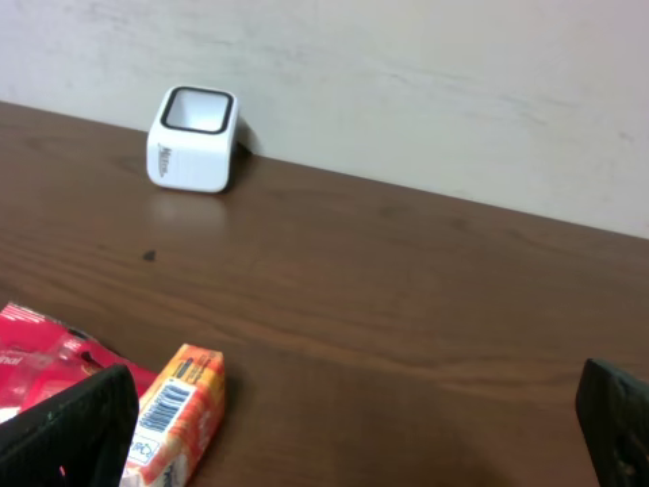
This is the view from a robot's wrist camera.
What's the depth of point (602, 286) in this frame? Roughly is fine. approximately 0.45 m
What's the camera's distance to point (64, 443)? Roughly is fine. approximately 0.07 m
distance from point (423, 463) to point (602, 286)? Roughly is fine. approximately 0.32 m
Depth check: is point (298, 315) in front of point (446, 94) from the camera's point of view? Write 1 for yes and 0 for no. 1
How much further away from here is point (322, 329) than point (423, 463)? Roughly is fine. approximately 0.09 m
